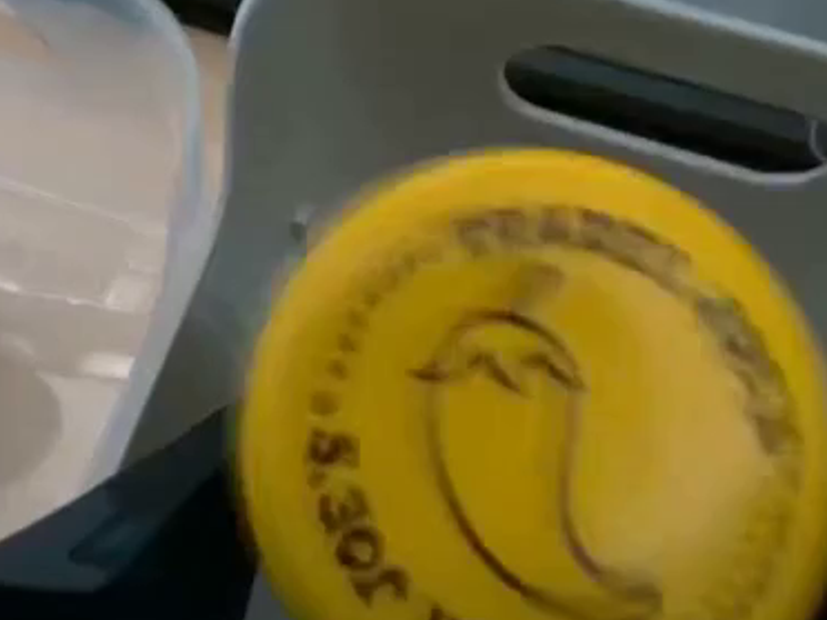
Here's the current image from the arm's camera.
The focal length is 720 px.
The distance between the lens and the yellow-lidded jar is 62 mm.
To line the gripper up with the yellow-lidded jar, it needs to move 4 mm to the right.
